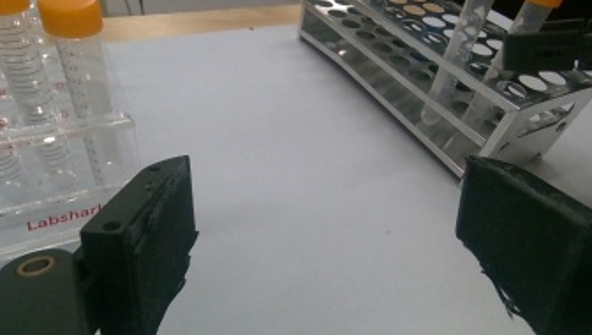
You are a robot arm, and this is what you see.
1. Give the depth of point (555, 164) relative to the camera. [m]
0.322 meters.
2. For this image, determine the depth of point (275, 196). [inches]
9.7 inches.
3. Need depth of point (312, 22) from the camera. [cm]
39.1 centimeters.
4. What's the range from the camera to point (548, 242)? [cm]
7.3 centimeters.
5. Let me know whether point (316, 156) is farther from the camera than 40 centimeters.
Nope.
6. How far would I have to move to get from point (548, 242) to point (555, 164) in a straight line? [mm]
301 millimeters.
